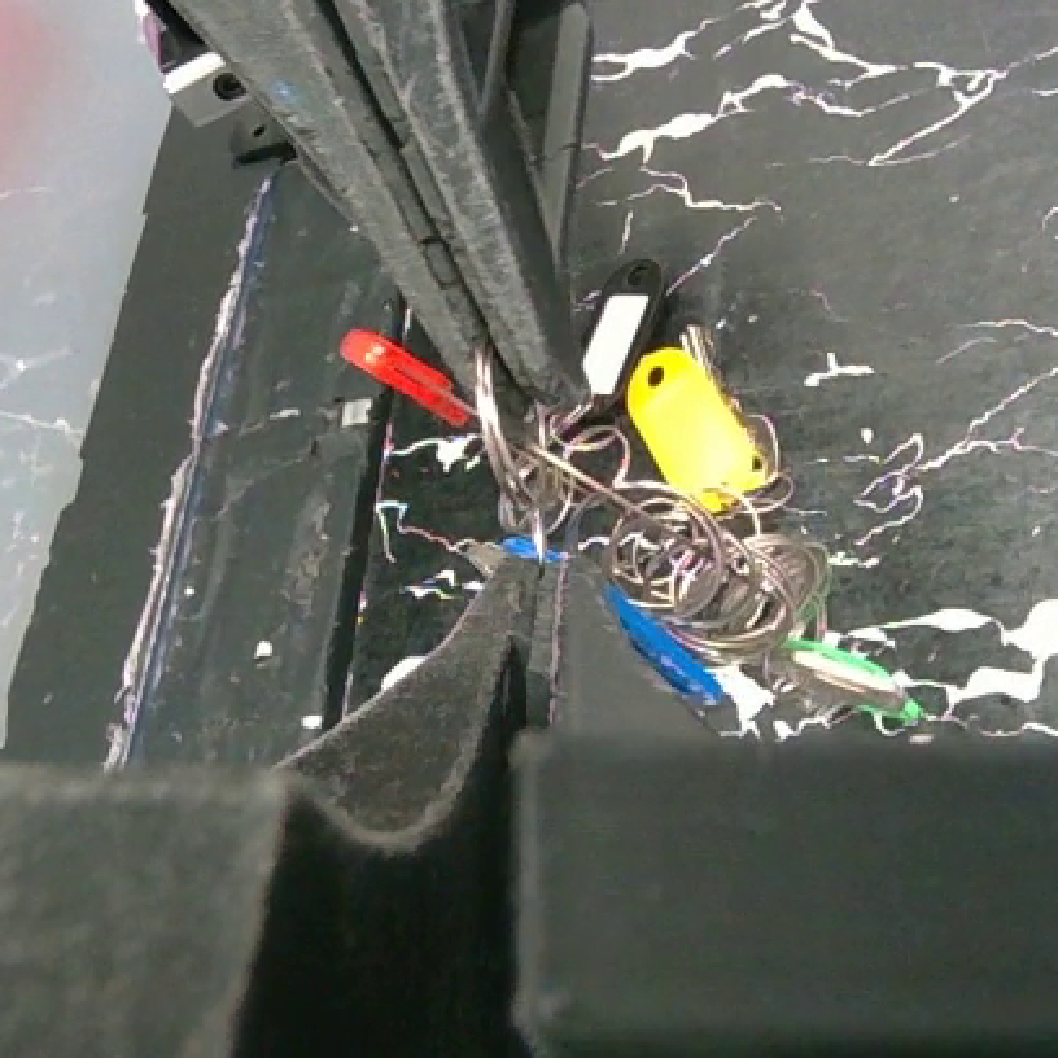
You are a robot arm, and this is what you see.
The direction from the yellow key at x=698, y=423 to the green key at x=851, y=670 in the image: down or up?
Answer: down
Determine whether the green key at x=851, y=670 must move left or right to become horizontally centred in the image.
Answer: left
Is the yellow key at x=698, y=423 slimmer than 4.7 centimeters?
Answer: yes
With the gripper camera fixed, should the yellow key at x=698, y=423 be shifted right or left to centre it horizontally?
Answer: left
